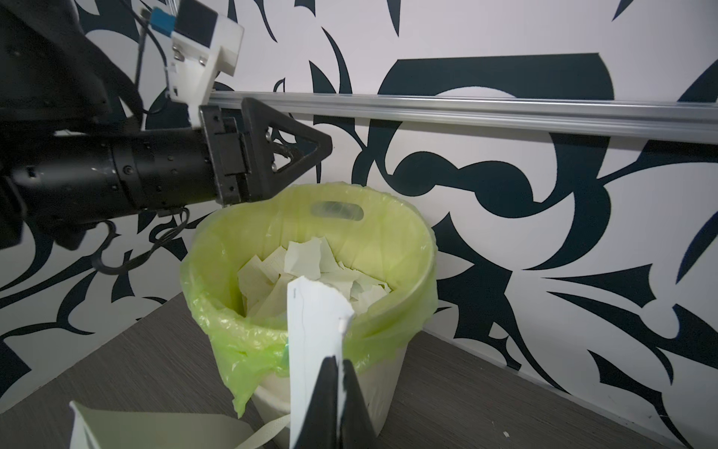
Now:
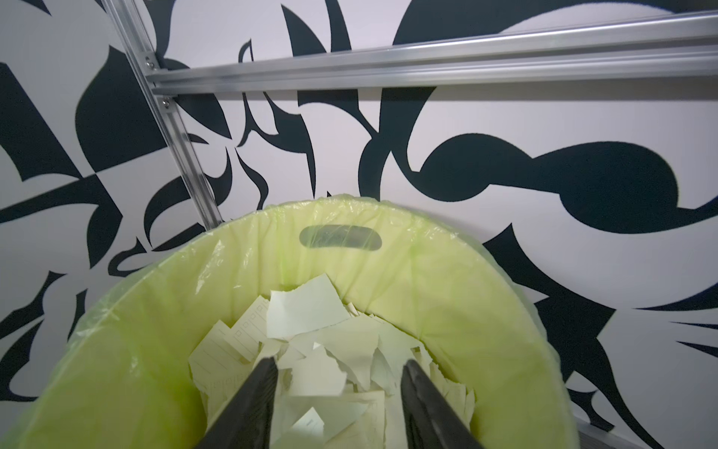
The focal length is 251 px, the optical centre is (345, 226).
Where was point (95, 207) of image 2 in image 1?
hidden
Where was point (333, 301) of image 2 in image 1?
[328, 255]
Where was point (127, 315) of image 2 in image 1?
[215, 232]
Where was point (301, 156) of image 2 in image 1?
hidden
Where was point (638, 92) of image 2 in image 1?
[505, 135]
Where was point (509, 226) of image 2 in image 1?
[448, 213]
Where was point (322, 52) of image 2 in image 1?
[333, 92]
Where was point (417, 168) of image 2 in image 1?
[391, 172]
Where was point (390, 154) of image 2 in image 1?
[374, 161]
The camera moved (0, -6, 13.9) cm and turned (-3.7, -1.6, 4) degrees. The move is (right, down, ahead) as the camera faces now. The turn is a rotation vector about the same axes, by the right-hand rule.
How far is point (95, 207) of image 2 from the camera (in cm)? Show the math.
In image 1: hidden, so can't triangulate
Depth by eye ≈ 44.1 cm
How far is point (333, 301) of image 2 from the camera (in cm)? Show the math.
In image 1: (328, 255)
Lens distortion: small
With the camera's turn undone = (328, 255) rotated by (3.7, 1.6, -4) degrees = (337, 240)
Disparity in y = 240 - 301 = -61 px
Pixels from centre = 240 - 226 = 14 px
Depth = (focal length · move down - pixels from centre · move ahead) / disparity = (251 · (-6) - 14 · 13.9) / (-61) = (-1506 - 194.6) / (-61) = -1700.6 / (-61) = 27.9 cm
